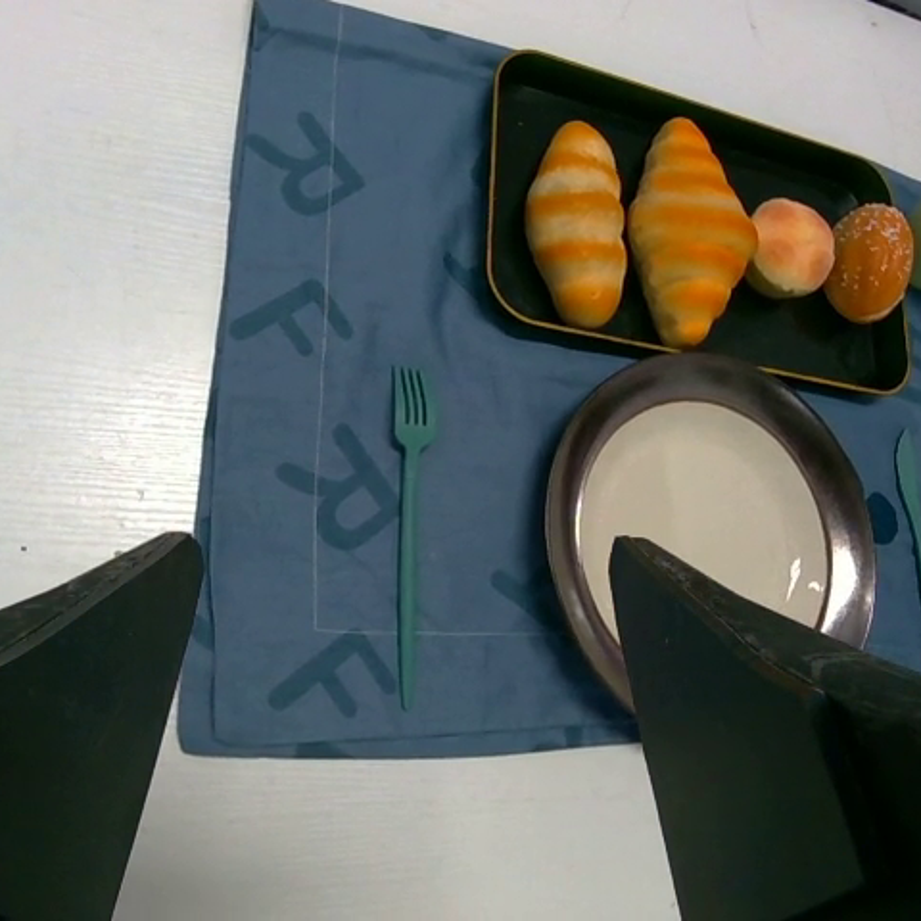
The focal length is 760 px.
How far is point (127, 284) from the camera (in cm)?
37.5
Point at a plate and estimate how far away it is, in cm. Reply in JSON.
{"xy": [693, 451], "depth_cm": 44.8}
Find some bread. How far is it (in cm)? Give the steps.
Position in the image: (572, 212)
Opposite edges: (526, 227), (624, 222)
Size in pixels = √((624 - 526)² + (227 - 222)²) = 98 px
True size ≈ 5.7 cm
Depth = focal length × true size / size in pixels = 760 × 5.7 / 98 = 44.2 cm
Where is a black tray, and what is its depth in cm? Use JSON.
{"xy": [799, 340], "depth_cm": 50.6}
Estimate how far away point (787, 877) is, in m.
0.08
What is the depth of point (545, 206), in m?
0.43
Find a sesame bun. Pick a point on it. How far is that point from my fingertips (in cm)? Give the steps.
Where the fingertips would meet: pixel (401, 552), depth ≈ 14.9 cm
Sesame bun: pixel (872, 273), depth ≈ 49.1 cm
Ahead = object depth - fingertip depth = 49.1 - 14.9 = 34.2 cm
Right of the fingertips ≈ 29.7 cm
Down from the fingertips ≈ -14.5 cm
Straight-line distance = √(ahead² + right² + down²) = √(34.2² + 29.7² + (-14.5)²) = 47.6 cm
